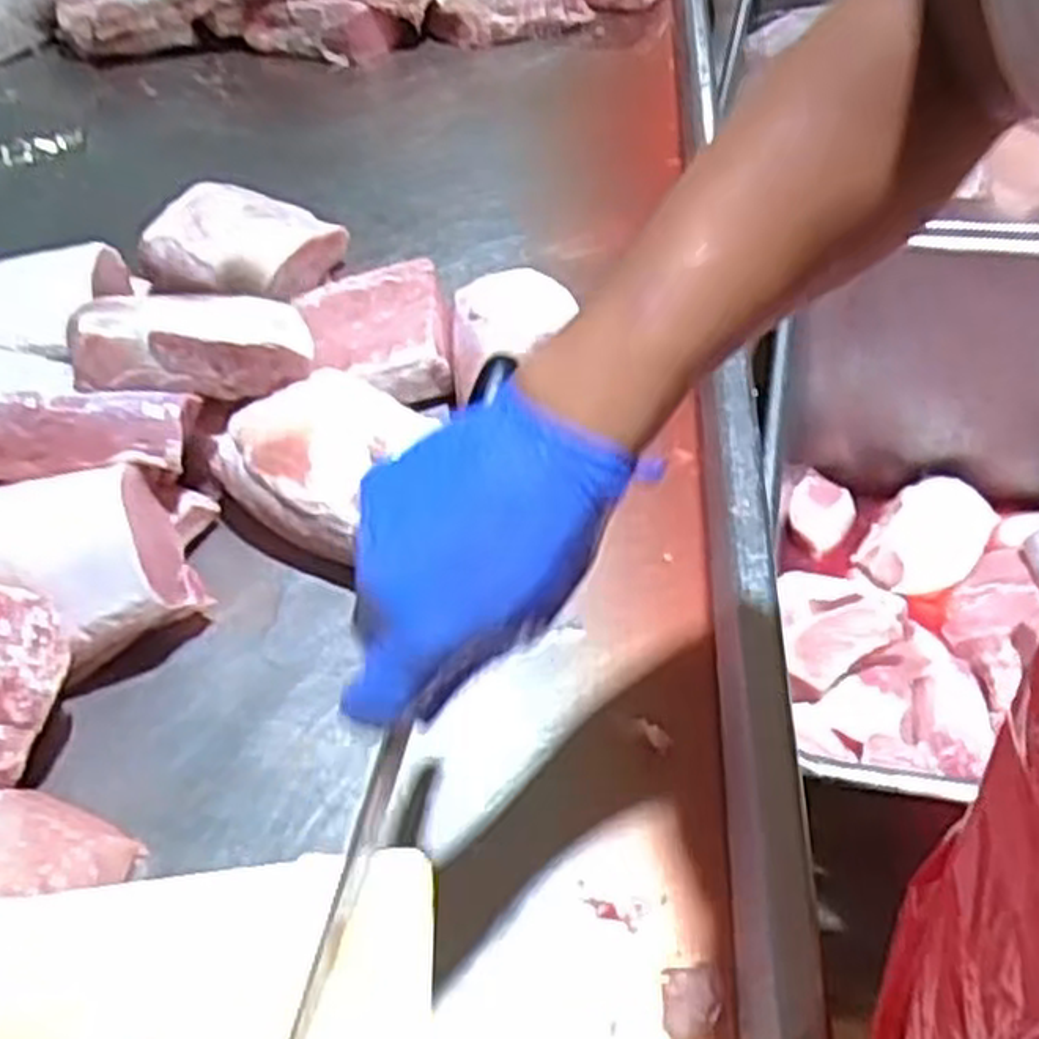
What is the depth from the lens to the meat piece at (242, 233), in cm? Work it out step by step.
Edge pixels: (141, 233), (347, 247)
Real size parallel to the image plane ≈ 18.9 cm
Size in pixels = √((347 - 141)² + (247 - 233)²) = 206 px
Focal length ≈ 1090 px
Distance from the camera = focal length · real size / size in pixels = 1090 · 18.9 / 206 = 100.0 cm
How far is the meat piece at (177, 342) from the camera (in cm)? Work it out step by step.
Edge pixels: (68, 347), (315, 347)
Real size parallel to the image plane ≈ 17.7 cm
Size in pixels = 315 - 68 = 247 px
Distance from the camera = focal length · real size / size in pixels = 1090 · 17.7 / 247 = 78.1 cm
